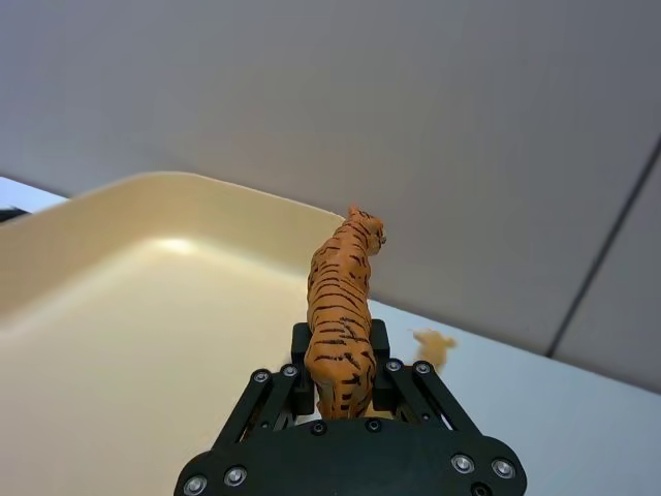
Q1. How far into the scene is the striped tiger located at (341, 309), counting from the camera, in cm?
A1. 16 cm

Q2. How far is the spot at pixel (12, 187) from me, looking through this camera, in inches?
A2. 20 in

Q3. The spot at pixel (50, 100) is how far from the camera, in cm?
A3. 46 cm

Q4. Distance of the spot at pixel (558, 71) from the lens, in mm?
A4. 280 mm

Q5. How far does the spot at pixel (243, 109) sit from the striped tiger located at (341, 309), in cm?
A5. 28 cm

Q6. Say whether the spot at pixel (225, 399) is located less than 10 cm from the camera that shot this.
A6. no

